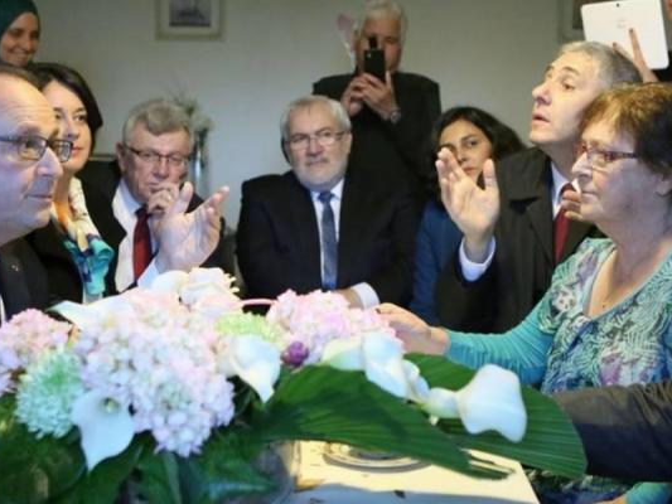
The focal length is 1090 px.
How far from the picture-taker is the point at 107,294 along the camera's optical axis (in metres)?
3.20

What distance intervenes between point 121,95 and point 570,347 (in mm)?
4172

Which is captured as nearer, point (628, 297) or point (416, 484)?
point (416, 484)

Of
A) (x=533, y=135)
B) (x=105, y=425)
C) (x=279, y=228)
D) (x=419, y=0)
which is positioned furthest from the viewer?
(x=419, y=0)

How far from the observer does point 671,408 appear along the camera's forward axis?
1.76 m

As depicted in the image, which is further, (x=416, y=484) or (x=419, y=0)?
(x=419, y=0)

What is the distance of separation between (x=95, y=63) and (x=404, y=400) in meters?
4.95

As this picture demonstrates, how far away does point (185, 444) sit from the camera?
114cm

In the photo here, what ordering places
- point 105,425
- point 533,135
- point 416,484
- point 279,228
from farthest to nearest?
point 279,228, point 533,135, point 416,484, point 105,425

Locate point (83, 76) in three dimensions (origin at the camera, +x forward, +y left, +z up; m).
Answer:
(5.78, 1.32, 0.92)

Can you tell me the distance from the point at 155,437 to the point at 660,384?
986 millimetres

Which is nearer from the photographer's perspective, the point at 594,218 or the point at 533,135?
the point at 594,218

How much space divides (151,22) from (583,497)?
4.40m

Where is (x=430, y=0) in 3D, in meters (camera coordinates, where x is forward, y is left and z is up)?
(5.76, -0.50, 1.33)

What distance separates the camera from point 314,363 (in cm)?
124

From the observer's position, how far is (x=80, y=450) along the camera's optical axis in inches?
46.5

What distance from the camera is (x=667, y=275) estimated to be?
78.3 inches

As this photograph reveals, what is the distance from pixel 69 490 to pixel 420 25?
4.86m

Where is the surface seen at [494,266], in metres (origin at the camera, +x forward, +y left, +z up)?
(2.89, -0.42, -0.04)

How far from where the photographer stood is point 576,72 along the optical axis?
111 inches

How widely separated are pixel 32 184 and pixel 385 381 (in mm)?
1154

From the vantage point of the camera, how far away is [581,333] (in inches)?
82.2

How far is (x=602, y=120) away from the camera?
2185mm
